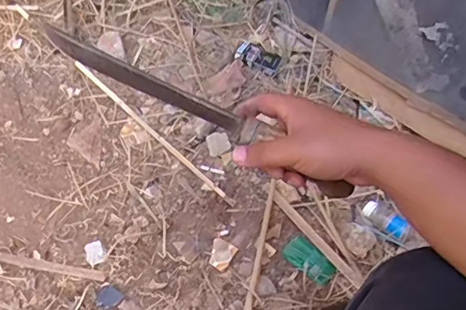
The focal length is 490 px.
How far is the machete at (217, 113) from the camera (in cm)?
47.0
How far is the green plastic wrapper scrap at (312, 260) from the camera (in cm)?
90.5
